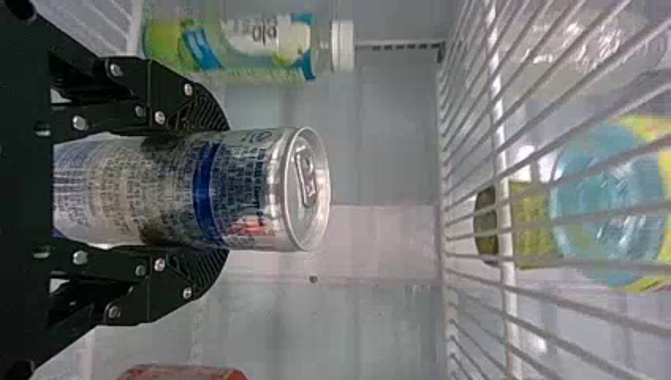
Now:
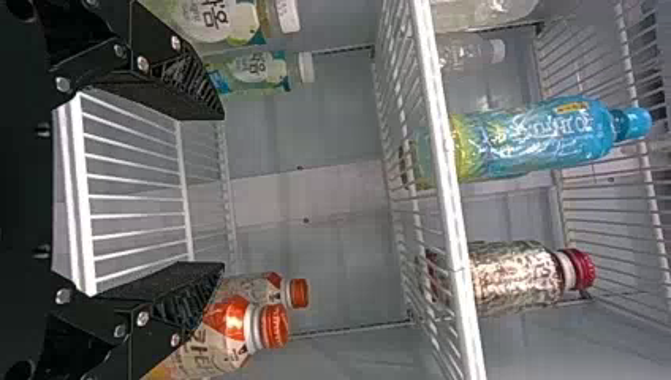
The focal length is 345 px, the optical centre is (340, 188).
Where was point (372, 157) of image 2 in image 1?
[423, 201]
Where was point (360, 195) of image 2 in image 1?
[397, 254]
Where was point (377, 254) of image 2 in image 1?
[412, 348]
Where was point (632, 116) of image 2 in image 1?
out of view
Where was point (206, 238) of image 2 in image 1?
hidden
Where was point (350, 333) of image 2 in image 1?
out of view
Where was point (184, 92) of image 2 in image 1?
moved
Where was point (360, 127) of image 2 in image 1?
[409, 155]
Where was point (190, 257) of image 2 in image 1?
[95, 328]
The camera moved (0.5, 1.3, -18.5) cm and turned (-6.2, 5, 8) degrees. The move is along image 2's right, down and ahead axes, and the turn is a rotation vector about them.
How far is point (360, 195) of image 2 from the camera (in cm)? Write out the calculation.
In image 1: (397, 254)
Lens distortion: small
Without the rotation = (397, 254) rotated by (6.2, -5, -8) degrees = (372, 209)
Shift in y = 209 - 195 = 14 px
Pixels from centre = 209 - 188 = 21 px
Depth = (focal length · move down - pixels from centre · move ahead) / shift = (345 · 1.3 - 21 · (-18.5)) / 14 = (448.5 - (-388.5)) / 14 = 837 / 14 = 59.8 cm
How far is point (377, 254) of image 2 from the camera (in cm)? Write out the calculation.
In image 1: (412, 348)
Lens distortion: small
Without the rotation = (412, 348) rotated by (6.2, -5, -8) degrees = (397, 294)
Shift in y = 294 - 254 = 40 px
Pixels from centre = 294 - 188 = 106 px
Depth = (focal length · move down - pixels from centre · move ahead) / shift = (345 · 1.3 - 106 · (-18.5)) / 40 = (448.5 - (-1961)) / 40 = 2409.5 / 40 = 60.2 cm
